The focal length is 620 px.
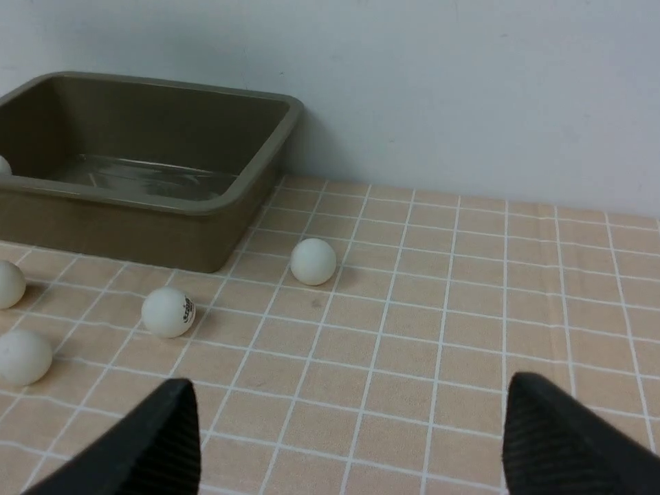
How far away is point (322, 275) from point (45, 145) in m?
0.365

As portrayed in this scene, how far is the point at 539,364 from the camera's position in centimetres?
46.5

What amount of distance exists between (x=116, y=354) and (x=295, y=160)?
0.304 metres

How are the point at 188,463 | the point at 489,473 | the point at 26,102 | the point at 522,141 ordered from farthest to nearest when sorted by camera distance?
the point at 26,102 → the point at 522,141 → the point at 489,473 → the point at 188,463

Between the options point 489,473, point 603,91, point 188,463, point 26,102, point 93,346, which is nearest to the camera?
point 188,463

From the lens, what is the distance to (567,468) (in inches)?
3.55

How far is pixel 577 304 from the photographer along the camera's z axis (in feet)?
1.699

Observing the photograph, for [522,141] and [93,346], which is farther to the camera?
[522,141]

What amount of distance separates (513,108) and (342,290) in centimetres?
24.2

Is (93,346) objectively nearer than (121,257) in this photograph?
Yes

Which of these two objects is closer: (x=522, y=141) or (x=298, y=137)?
(x=522, y=141)

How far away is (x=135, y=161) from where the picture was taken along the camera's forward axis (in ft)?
2.338

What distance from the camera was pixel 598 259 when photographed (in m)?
0.567

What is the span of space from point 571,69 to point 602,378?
0.902 feet

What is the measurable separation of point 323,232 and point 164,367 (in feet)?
0.685

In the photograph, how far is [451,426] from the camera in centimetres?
42.1

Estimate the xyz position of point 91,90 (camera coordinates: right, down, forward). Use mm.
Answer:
(-257, -170, 680)

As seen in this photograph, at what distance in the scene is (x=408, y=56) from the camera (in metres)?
0.589

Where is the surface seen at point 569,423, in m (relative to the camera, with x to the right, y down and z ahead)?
(0.036, 0.026, 0.093)

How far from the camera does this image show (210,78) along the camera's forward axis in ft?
2.164

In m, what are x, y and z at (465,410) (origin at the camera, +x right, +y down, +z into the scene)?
(0.094, 0.113, 0.431)

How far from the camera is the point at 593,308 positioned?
51.5 cm

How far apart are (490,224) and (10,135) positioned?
49.1 centimetres
